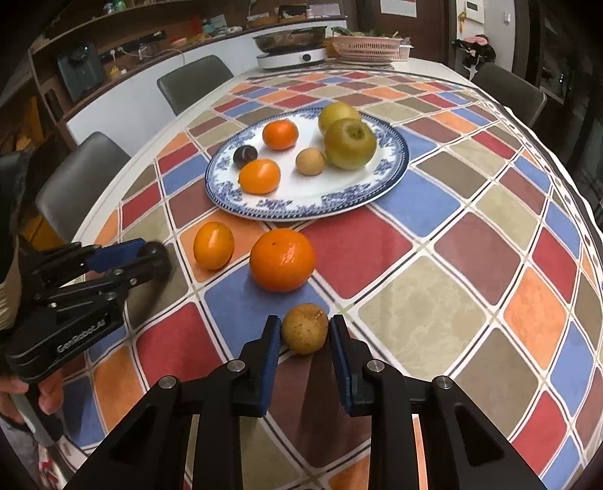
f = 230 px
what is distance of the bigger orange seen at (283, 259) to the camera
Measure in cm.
12.8cm

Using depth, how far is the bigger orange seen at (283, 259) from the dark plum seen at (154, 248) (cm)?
10.7cm

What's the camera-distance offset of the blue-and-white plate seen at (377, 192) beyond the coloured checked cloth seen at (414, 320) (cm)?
4.2cm

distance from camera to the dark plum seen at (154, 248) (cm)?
15.3cm

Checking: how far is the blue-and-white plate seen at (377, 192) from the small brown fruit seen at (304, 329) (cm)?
11.9cm

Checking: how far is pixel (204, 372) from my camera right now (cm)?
12.6cm

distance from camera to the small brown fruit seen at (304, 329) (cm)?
10.7cm

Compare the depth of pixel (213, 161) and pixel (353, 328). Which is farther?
pixel (213, 161)

